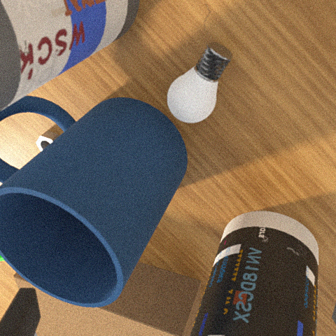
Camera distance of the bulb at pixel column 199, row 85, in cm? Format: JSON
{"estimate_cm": 17.4}
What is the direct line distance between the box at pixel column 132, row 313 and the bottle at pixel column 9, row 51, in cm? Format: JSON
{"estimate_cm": 21.8}
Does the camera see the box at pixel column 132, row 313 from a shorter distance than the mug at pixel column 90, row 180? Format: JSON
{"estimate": false}
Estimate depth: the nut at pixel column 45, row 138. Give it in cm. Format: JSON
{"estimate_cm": 25.0}
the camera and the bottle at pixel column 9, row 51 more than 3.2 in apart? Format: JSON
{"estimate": true}
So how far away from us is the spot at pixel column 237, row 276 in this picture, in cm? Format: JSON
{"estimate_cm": 19.1}
